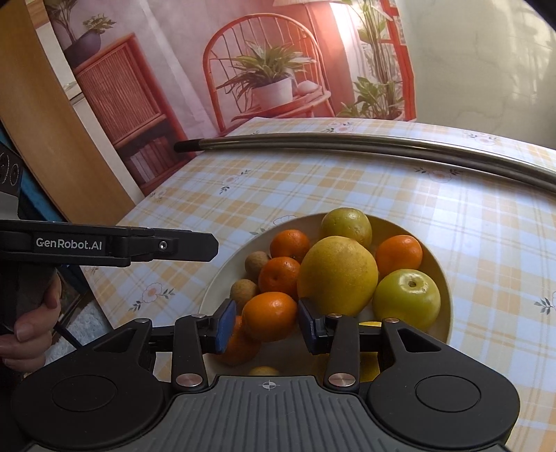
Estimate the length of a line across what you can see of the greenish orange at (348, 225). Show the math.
Real size: about 4.3 cm
Edge pixels: (321, 221), (372, 230)
Size in the image = sqrt((372 - 321)^2 + (230 - 221)^2) = 52 px
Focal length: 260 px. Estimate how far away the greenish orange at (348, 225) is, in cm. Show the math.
Depth = focal length * real size / size in the image = 260 * 4.3 / 52 = 21.5 cm
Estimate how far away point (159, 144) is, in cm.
69.5
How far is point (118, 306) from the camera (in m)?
0.293
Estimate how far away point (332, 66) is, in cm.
75.2
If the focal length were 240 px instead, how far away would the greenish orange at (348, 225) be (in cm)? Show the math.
Depth = focal length * real size / size in the image = 240 * 4.3 / 52 = 19.8 cm
